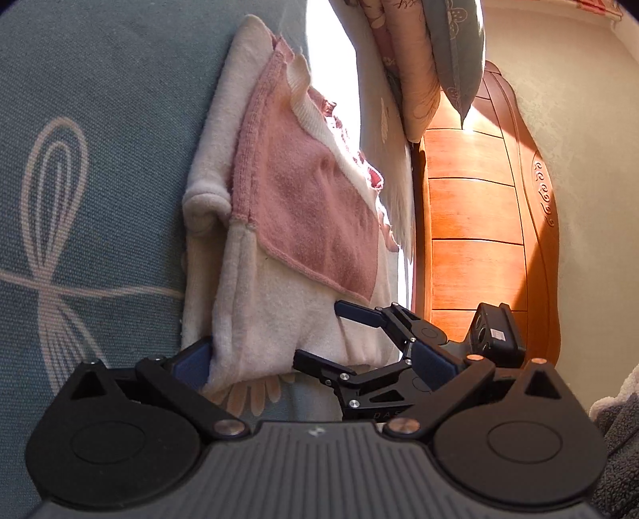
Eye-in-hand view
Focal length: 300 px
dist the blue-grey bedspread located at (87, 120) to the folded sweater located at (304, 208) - 16.8 centimetres
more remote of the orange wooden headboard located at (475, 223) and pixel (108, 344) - The orange wooden headboard located at (475, 223)
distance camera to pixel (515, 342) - 19.2 centimetres
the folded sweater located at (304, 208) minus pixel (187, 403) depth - 15.9 centimetres
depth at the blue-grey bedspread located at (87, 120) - 8.0 centimetres
